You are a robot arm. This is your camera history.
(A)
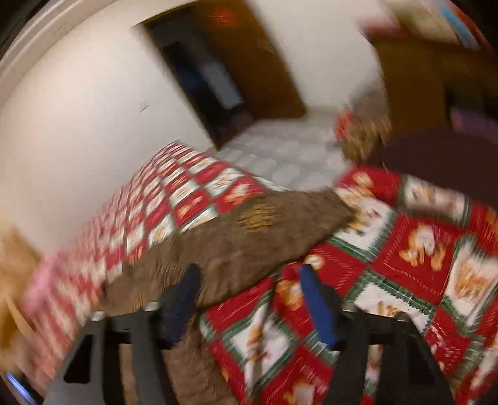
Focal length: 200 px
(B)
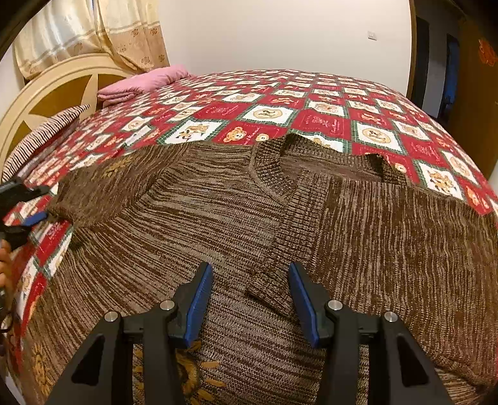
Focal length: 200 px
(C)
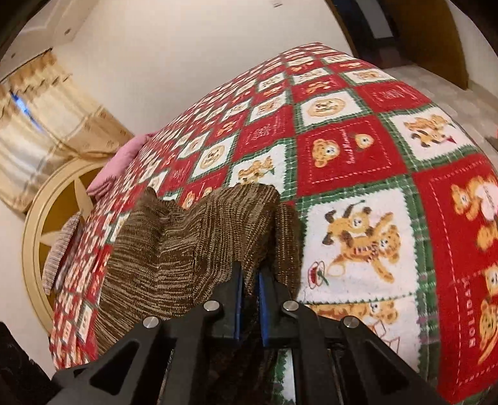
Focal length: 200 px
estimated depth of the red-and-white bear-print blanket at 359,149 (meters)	0.15
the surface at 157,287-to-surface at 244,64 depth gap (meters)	1.46
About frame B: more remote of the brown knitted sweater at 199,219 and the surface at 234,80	surface at 234,80
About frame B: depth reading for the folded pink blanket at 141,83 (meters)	0.92
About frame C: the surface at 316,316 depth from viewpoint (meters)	0.06
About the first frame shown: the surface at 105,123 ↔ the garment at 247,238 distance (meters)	2.23
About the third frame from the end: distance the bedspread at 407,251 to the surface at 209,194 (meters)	0.39
